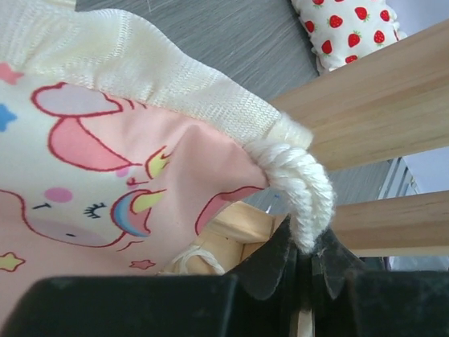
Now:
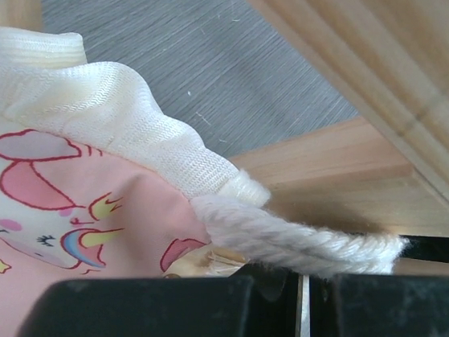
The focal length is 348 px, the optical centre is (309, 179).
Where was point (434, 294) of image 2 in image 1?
on the gripper
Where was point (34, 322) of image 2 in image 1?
on the gripper
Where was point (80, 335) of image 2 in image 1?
on the gripper
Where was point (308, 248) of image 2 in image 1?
moved
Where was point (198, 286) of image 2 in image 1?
on the gripper
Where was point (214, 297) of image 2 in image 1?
on the gripper
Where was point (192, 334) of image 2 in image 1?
on the gripper
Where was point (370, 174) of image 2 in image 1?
moved
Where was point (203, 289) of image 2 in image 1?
on the gripper
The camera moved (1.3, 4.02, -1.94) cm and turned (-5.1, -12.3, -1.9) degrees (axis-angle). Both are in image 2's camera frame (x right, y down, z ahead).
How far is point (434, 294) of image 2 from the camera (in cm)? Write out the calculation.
Same point in image 1: it moves with the camera, so can't triangulate
Depth by eye ≈ 3.3 cm
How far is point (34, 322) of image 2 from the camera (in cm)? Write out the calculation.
Same point in image 1: it moves with the camera, so can't triangulate
Depth by eye ≈ 3.2 cm
